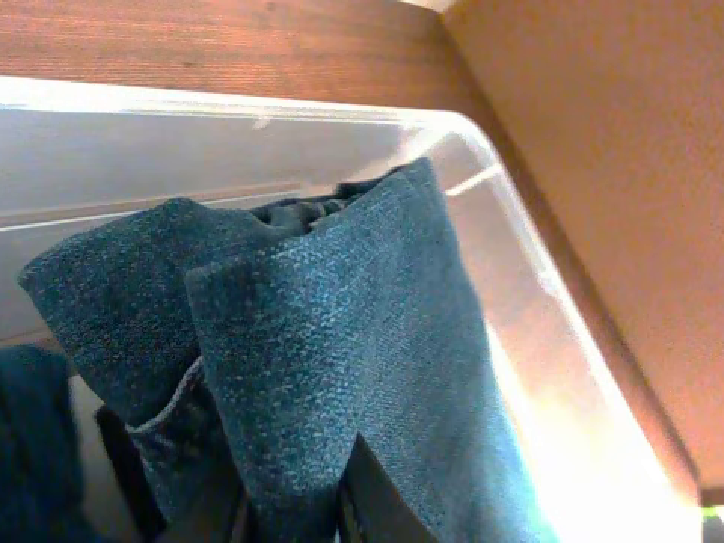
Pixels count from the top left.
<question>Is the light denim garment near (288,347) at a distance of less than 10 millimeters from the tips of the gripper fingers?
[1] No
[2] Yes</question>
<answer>1</answer>
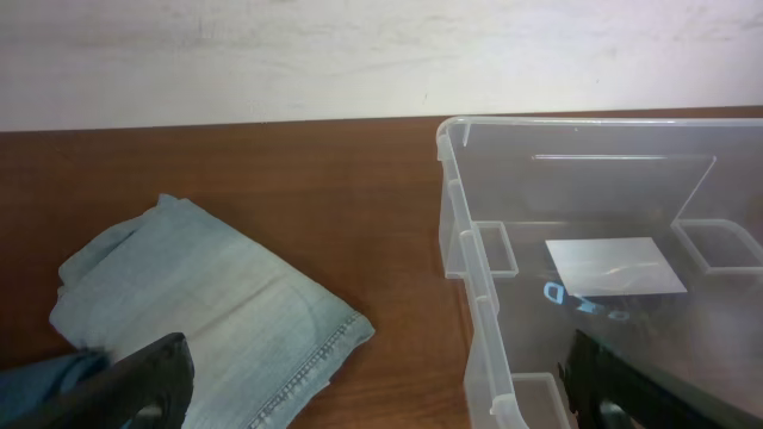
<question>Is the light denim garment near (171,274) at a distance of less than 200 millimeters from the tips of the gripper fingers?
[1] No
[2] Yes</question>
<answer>1</answer>
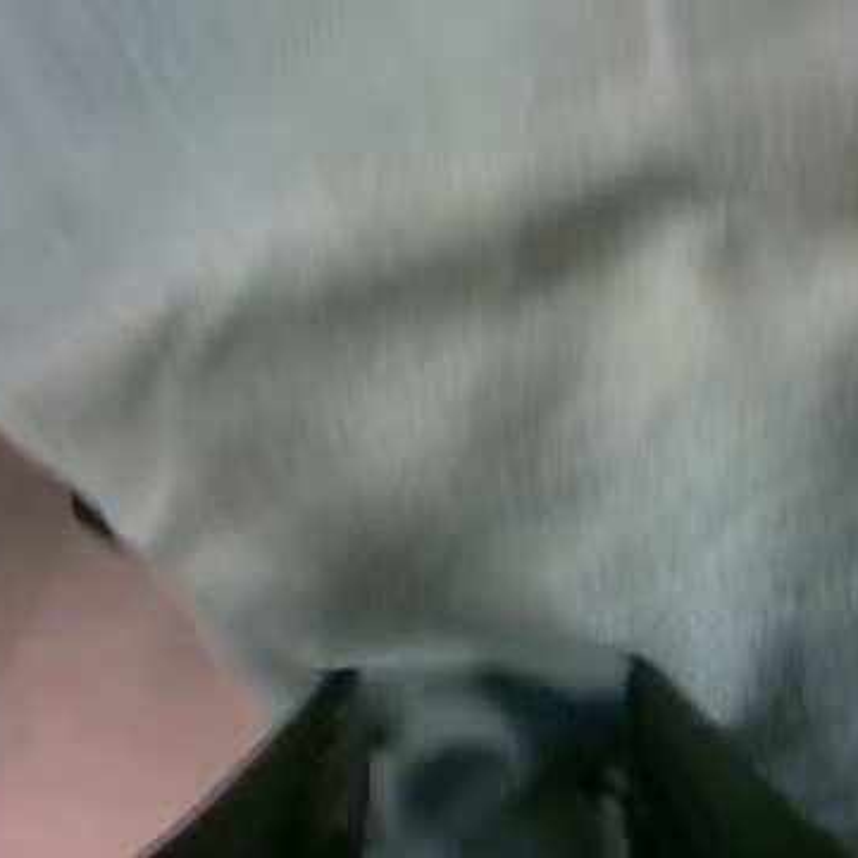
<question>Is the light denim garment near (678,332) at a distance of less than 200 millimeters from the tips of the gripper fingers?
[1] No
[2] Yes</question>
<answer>2</answer>
